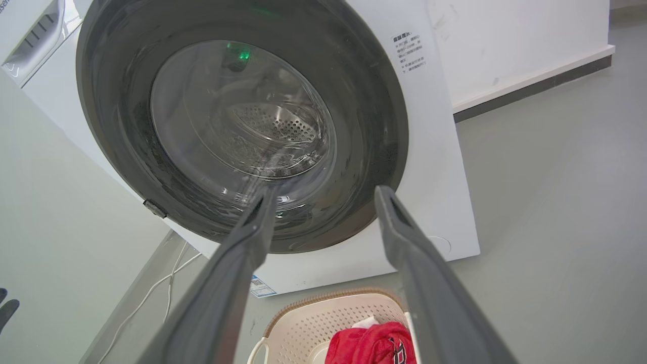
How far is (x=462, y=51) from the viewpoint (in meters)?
0.93

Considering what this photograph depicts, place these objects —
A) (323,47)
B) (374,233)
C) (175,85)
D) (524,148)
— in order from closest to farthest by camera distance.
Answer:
(323,47) → (175,85) → (374,233) → (524,148)

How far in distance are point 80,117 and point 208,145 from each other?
20.9 cm

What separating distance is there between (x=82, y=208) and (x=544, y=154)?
1657 millimetres

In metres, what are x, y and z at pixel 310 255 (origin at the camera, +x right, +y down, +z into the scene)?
(-0.027, 0.195, 0.648)

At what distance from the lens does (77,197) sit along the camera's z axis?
955 mm

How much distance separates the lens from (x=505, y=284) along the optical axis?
20.63 inches

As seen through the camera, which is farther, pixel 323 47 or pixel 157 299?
pixel 157 299

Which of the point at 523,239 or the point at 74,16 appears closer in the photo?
the point at 74,16

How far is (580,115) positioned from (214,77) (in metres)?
1.09

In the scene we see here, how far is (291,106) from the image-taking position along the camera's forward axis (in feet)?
1.47

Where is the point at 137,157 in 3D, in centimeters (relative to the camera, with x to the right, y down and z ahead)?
(-33.0, -4.0, 44.5)

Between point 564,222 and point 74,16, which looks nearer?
point 74,16

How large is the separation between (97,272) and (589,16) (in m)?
2.11

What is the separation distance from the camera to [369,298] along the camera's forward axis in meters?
0.50

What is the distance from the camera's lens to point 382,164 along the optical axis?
0.38 metres

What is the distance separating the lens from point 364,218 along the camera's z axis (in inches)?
18.64

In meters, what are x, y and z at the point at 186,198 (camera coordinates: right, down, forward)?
(-0.270, 0.039, 0.501)

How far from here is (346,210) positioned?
1.543 ft

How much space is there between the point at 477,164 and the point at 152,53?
91.3cm

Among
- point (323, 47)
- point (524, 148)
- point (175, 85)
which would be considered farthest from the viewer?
point (524, 148)

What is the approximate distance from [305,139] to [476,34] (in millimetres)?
850

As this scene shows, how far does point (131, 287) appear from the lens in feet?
3.62
